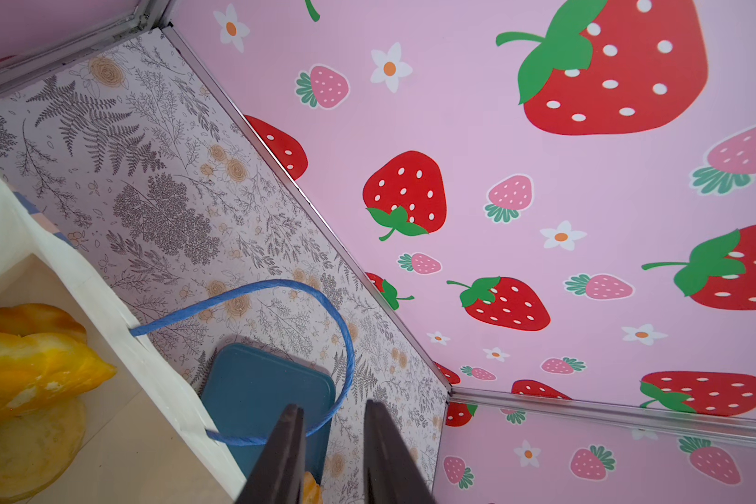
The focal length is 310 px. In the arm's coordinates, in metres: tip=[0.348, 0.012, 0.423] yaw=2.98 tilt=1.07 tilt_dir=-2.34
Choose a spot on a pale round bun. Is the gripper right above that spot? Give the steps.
Pale round bun: pixel (11, 456)
Spot straight below the gripper: (171, 384)
Gap right in the image ≈ -0.048 m
Gap up in the image ≈ -0.060 m
Image right, in the arm's axes = (cos(yaw), sin(yaw)) = (cos(2.98), sin(2.98)) = (-0.987, 0.161)
Image up, in the arm's axes = (-sin(yaw), cos(yaw)) = (-0.161, -0.987)
Move = gap right × image right + gap up × image up = -0.048 × (-0.987, 0.161) + (-0.060) × (-0.161, -0.987) = (0.057, 0.051) m
Goal = tip + move = (0.348, 0.012) + (0.057, 0.051) = (0.405, 0.063) m
Distance to move = √(0.057² + 0.051²) = 0.076 m
Lined up (within 0.02 m)? 0.076 ≥ 0.02, so no
